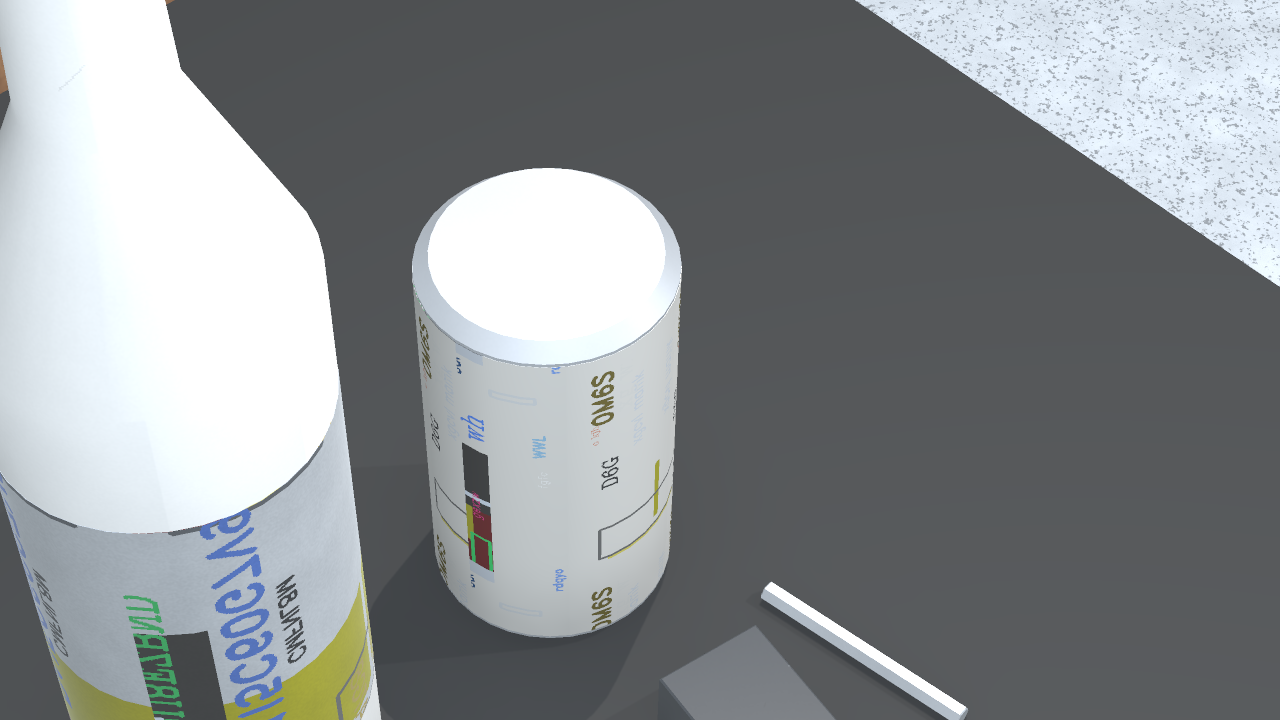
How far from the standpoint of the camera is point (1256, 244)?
6.475ft

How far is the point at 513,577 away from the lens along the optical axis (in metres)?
0.629

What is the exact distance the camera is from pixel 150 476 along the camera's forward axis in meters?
0.475

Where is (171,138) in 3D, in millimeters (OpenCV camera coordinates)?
(-87, -41, 444)

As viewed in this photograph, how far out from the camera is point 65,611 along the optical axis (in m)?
0.522

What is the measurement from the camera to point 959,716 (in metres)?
0.633

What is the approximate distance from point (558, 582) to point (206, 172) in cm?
21.0

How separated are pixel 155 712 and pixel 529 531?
0.376 ft

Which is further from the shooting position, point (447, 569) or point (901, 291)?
point (901, 291)

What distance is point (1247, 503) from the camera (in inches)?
27.06

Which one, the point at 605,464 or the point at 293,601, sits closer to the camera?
the point at 293,601

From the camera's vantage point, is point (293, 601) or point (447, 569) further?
point (447, 569)

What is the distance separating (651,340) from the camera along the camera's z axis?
57.4 cm

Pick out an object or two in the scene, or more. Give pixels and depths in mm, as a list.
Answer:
- can [549,397]: 571 mm

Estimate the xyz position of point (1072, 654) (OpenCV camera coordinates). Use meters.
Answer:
(0.118, 0.081, 0.652)

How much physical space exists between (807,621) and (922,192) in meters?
0.176

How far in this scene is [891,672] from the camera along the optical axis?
0.642 meters

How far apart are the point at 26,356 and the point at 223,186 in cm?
5.0
